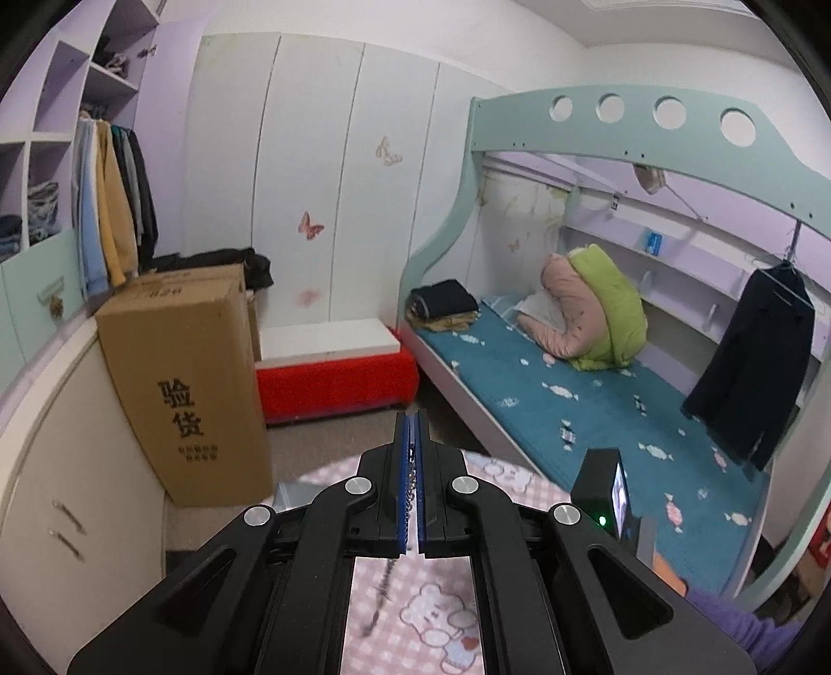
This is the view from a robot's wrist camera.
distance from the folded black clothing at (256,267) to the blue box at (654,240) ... 1992mm
